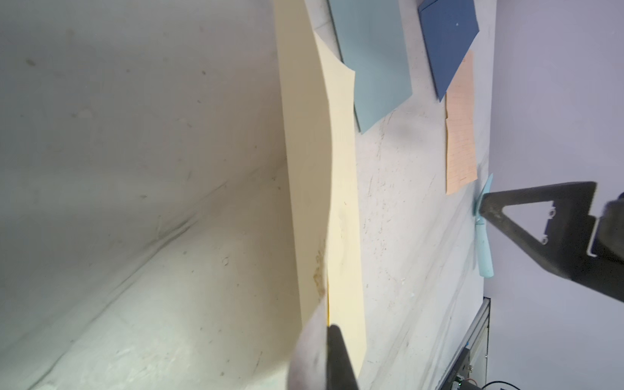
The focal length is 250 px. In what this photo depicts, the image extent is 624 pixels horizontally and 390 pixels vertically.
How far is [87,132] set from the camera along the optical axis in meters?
0.100

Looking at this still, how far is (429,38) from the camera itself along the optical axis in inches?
11.90

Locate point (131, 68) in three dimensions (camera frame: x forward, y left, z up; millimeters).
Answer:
(110, 74, 49)

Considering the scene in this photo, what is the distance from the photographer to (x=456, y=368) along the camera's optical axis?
45.9 cm

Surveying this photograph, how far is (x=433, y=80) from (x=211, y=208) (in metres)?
0.318

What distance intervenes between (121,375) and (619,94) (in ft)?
2.605

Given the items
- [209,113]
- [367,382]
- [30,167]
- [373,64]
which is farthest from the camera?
[367,382]

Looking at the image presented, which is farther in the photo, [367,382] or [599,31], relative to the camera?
[599,31]

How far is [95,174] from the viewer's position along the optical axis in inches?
4.04

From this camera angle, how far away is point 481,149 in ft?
1.702

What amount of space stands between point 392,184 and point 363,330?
0.138m

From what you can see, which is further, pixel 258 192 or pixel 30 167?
pixel 258 192

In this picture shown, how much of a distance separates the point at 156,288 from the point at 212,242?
0.098ft

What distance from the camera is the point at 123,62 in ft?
0.354

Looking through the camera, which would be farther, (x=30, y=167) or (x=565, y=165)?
(x=565, y=165)

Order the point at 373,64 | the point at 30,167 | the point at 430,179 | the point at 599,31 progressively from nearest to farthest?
1. the point at 30,167
2. the point at 373,64
3. the point at 430,179
4. the point at 599,31

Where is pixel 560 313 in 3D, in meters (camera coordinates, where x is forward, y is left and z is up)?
(0.564, -0.583, -0.261)

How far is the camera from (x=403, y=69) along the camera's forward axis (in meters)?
0.264

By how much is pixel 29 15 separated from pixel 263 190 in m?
0.106

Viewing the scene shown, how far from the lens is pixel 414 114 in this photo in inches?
11.46

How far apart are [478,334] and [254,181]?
704mm

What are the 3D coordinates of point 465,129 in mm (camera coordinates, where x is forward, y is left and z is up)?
(427, -265, 105)

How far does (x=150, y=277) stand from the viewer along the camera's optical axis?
11.7cm
